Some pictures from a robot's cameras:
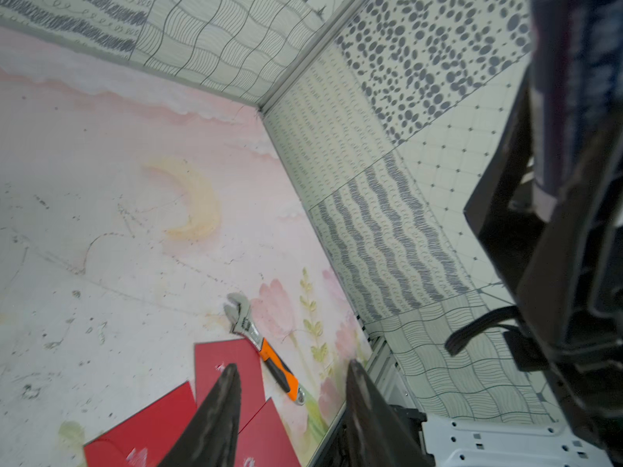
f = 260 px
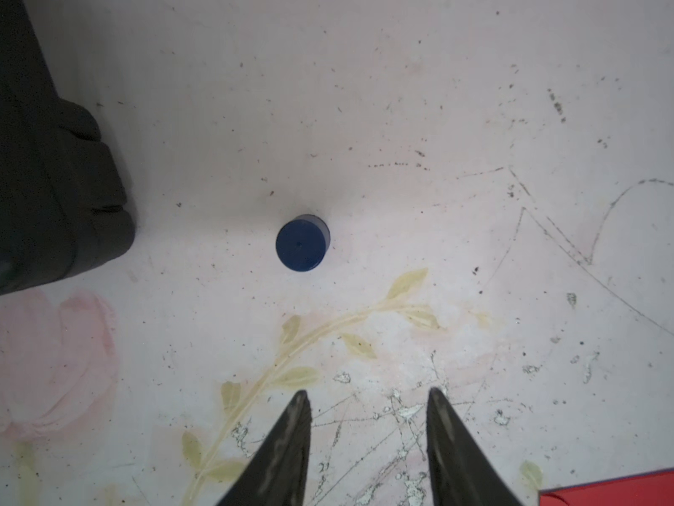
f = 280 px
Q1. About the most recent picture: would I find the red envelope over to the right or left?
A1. right

